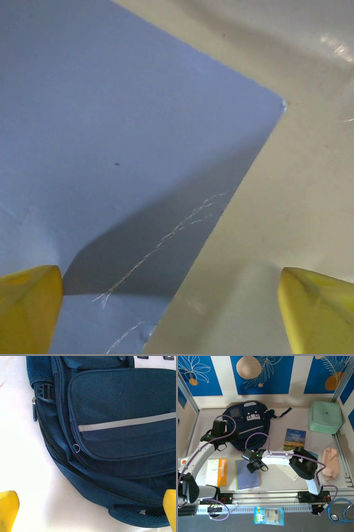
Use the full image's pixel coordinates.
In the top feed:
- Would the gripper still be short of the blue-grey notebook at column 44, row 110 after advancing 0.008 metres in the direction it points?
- yes
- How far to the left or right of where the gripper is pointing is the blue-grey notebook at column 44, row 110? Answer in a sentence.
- To line the gripper up with the blue-grey notebook at column 44, row 110, it needs to move 0.039 metres to the left.
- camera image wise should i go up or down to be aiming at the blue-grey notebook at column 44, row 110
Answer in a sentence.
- For the fingers to point right at the blue-grey notebook at column 44, row 110, the wrist-cam view says move up.
